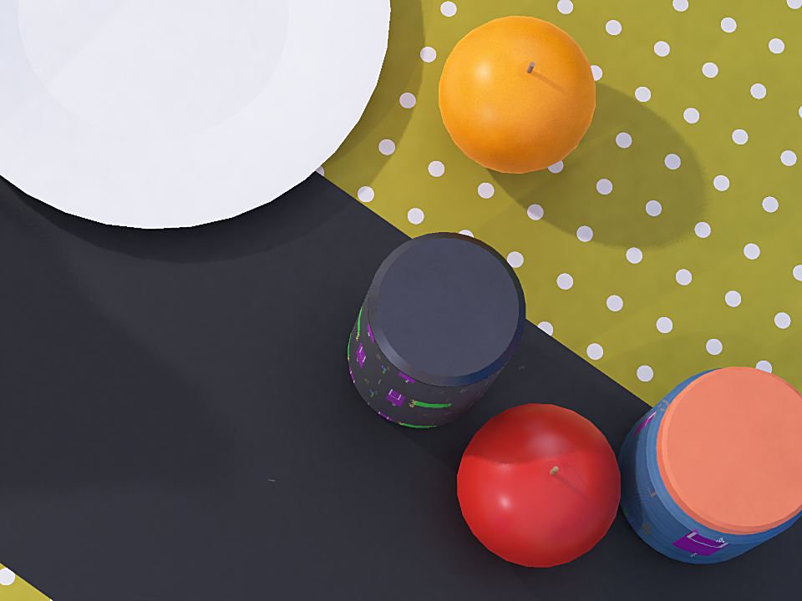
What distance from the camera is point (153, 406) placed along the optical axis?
1.18 meters

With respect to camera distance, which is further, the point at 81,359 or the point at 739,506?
the point at 81,359

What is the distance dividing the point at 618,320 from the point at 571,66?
136 mm

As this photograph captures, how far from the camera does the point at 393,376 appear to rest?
1107 millimetres

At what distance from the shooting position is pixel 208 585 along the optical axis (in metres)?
1.16

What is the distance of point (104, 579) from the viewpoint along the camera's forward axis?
115.6 cm

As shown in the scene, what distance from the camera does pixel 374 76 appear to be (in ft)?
3.98

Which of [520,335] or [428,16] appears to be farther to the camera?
[428,16]

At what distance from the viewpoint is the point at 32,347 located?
1180 millimetres

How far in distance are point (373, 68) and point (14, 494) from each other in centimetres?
28.1

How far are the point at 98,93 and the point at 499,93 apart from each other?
20.8 centimetres

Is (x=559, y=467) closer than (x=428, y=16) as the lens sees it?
Yes

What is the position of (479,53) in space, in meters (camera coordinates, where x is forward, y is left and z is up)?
(1.173, -0.039, 0.123)

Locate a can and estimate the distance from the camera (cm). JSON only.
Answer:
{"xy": [435, 329], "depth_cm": 109.1}

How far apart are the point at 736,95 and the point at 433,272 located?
24.5 centimetres

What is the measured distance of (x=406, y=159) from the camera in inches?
48.24

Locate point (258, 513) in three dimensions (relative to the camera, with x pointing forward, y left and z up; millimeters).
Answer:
(1173, 70, -106)

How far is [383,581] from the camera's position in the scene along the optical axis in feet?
3.84
